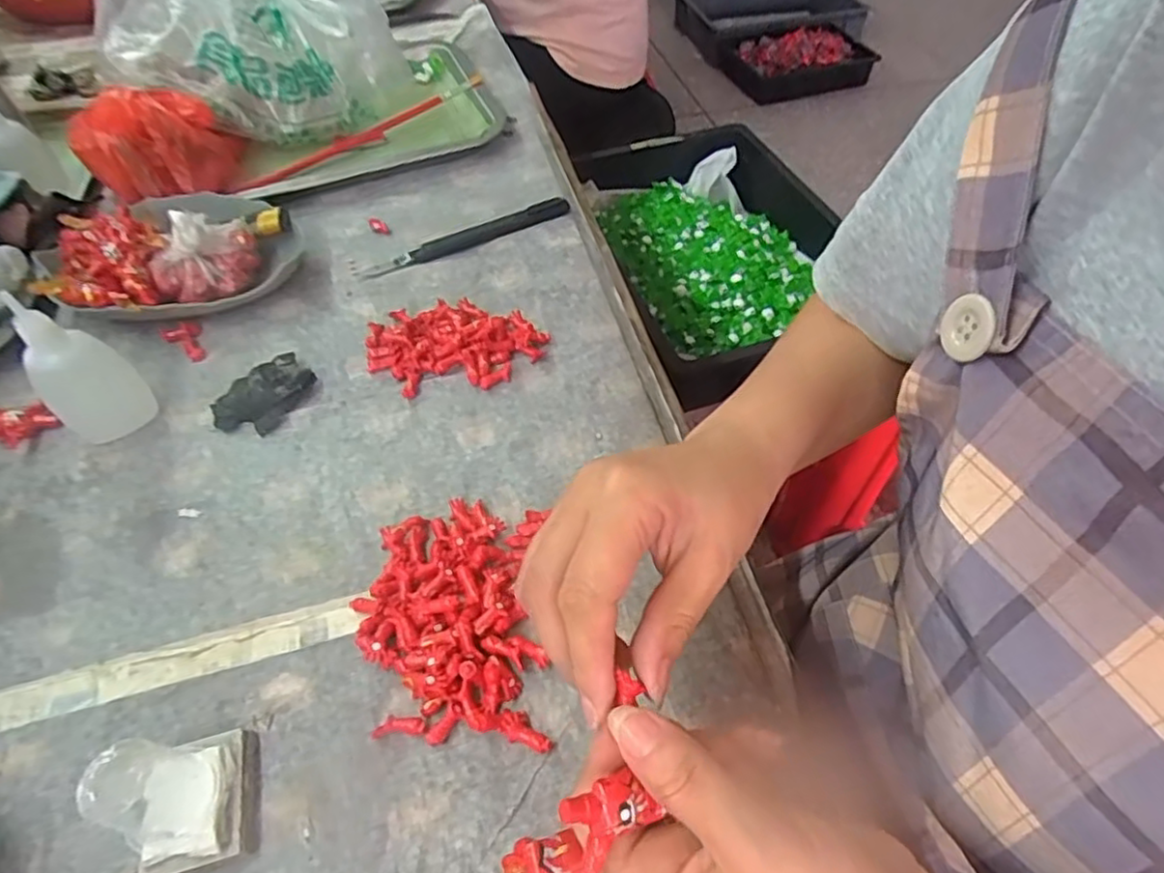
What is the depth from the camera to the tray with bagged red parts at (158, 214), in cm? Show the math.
Edges: (38, 277), (305, 244)
True size across the view ≈ 18.6 cm
Size in pixels = √((305 − 38)² + (277 − 244)²) = 269 px
Focal length ≈ 670 px
Depth = focal length × true size ÷ size in pixels = 670 × 18.6 ÷ 269 = 46.3 cm
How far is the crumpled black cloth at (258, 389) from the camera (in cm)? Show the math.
Edges: (218, 430), (295, 354)
True size across the view ≈ 6.7 cm
Size in pixels = √((295 − 218)² + (430 − 354)²) = 108 px
Depth = focal length × true size ÷ size in pixels = 670 × 6.7 ÷ 108 = 41.6 cm
